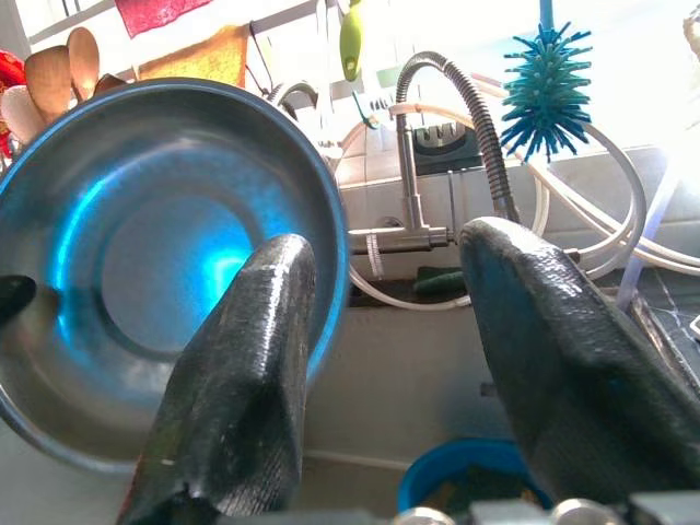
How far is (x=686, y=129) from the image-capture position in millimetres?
384

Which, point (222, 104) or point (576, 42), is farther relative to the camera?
point (576, 42)

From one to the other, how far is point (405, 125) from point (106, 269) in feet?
1.080

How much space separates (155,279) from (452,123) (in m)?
0.360

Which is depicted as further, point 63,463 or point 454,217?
point 454,217

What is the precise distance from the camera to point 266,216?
0.763 feet

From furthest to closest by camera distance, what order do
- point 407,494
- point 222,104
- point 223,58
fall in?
point 223,58, point 407,494, point 222,104

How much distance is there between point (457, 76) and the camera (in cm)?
32.6

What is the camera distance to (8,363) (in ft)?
0.679

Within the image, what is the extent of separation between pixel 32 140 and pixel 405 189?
335 millimetres

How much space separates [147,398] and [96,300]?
65 millimetres

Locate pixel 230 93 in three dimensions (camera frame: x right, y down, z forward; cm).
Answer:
(-5.9, -8.0, 21.9)

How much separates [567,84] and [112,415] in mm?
326

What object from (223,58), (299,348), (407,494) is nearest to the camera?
(299,348)

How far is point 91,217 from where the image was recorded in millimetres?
246

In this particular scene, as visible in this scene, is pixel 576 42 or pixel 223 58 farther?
pixel 223 58

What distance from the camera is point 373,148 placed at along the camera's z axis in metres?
0.559

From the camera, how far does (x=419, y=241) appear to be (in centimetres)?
47.4

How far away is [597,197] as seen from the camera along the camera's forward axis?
43.1cm

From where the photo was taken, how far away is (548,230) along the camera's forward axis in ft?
1.493

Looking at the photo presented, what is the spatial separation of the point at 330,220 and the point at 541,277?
0.148 m

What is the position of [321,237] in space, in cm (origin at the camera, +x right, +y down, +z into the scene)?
(-1.3, -0.7, 21.1)

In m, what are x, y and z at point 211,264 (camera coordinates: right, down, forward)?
(-0.075, 0.007, 0.238)
